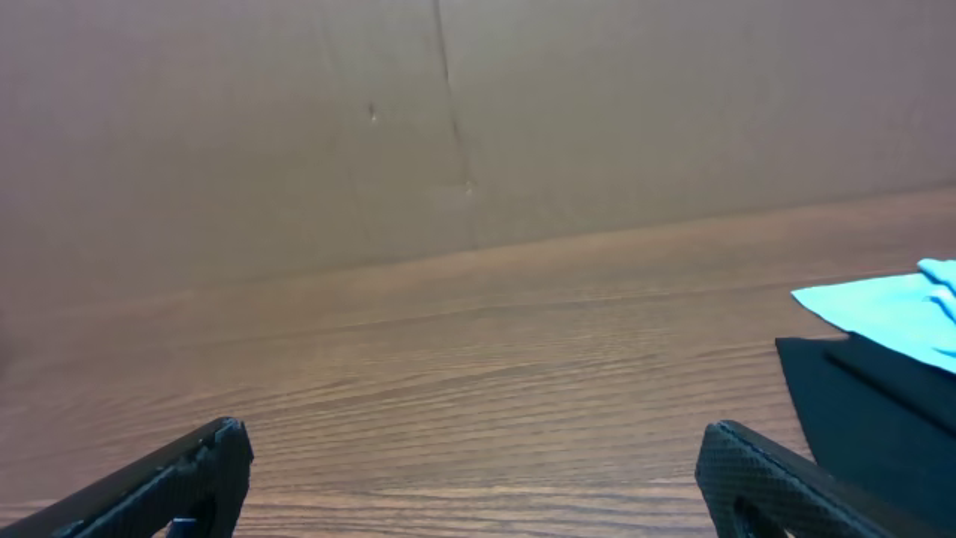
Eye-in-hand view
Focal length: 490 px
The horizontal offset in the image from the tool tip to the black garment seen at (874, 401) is 249 millimeters right.
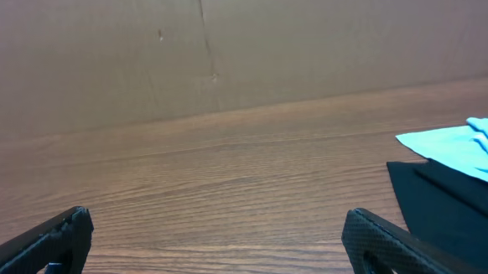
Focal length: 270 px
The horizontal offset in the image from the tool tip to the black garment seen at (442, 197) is 249 millimeters right.
